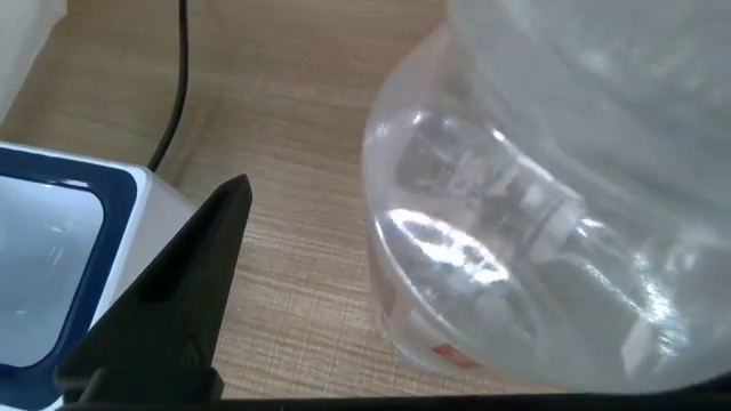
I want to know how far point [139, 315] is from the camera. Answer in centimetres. 7.3 centimeters.
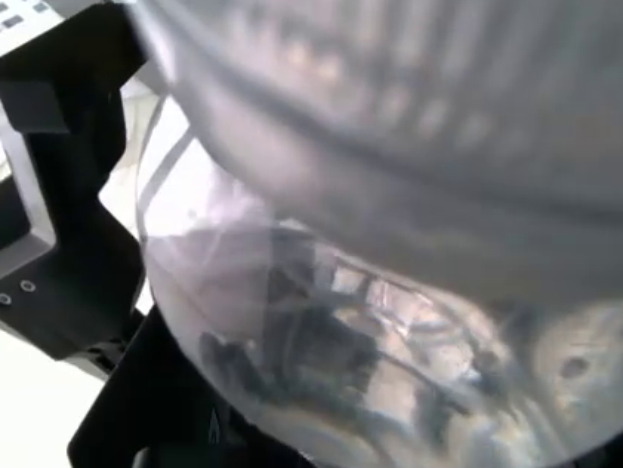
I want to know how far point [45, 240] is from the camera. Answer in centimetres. 26.9 centimeters.
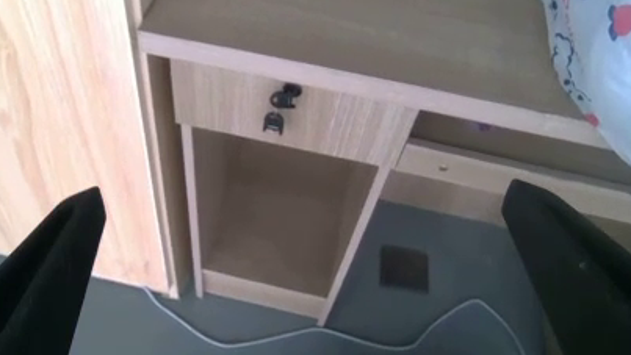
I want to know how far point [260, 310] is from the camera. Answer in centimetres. 110.8 centimeters.
